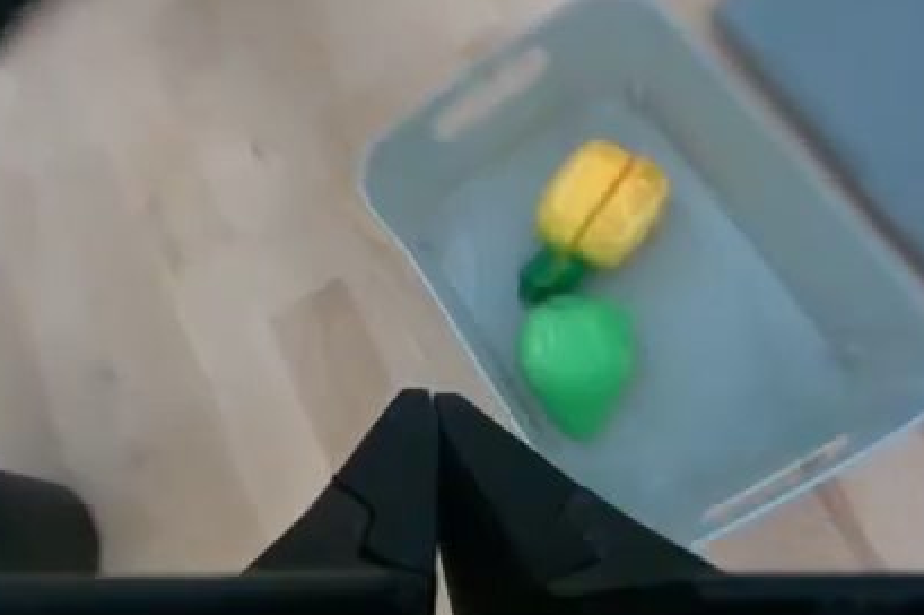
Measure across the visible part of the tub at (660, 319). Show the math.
Physical size: about 15.5 cm
Edges: (502, 400), (806, 158)
Size in pixels = sqrt((806 - 502)^2 + (400 - 158)^2) = 389 px
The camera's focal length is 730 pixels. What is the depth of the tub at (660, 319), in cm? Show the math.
Depth = focal length * physical size / size in pixels = 730 * 15.5 / 389 = 29.1 cm
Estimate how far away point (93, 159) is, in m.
0.442
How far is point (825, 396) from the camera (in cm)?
29.6
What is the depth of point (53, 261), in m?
0.436
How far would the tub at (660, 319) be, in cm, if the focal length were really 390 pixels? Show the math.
Depth = focal length * physical size / size in pixels = 390 * 15.5 / 389 = 15.5 cm
